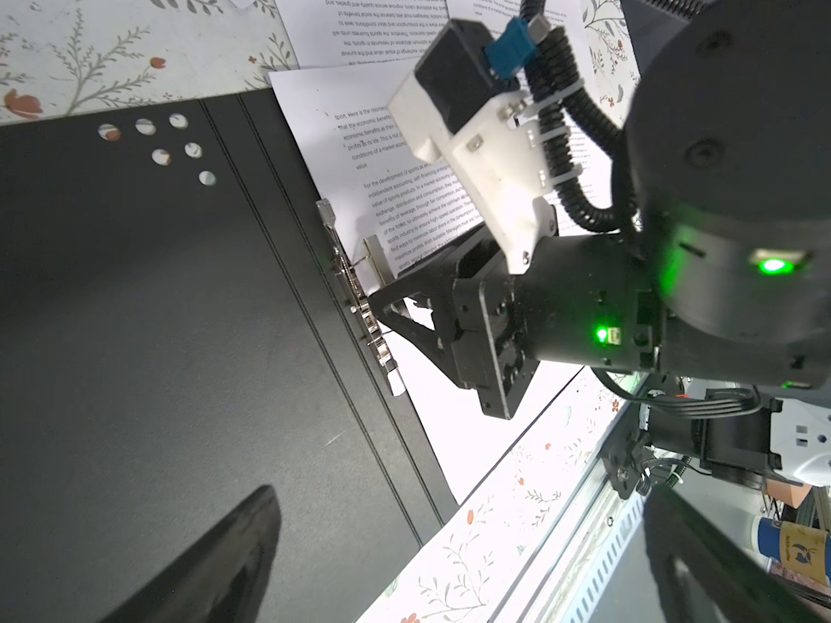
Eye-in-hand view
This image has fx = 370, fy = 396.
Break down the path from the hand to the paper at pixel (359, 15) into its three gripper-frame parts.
left by 6.9 cm; up by 13.8 cm; forward by 26.3 cm
